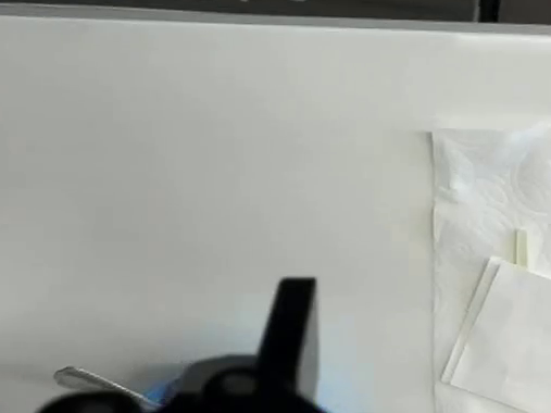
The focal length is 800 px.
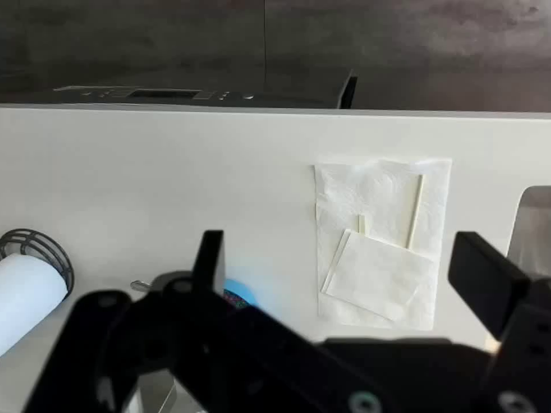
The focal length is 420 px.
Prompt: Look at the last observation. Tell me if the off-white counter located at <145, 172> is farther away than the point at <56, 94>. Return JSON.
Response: {"result": false}

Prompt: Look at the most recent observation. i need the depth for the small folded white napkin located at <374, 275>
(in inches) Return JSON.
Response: {"result_in": 25.3}

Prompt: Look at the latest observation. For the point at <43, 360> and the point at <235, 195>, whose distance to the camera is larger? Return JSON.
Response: {"result": "point at <43, 360>"}

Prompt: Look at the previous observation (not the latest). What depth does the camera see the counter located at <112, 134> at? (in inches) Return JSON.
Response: {"result_in": 25.2}

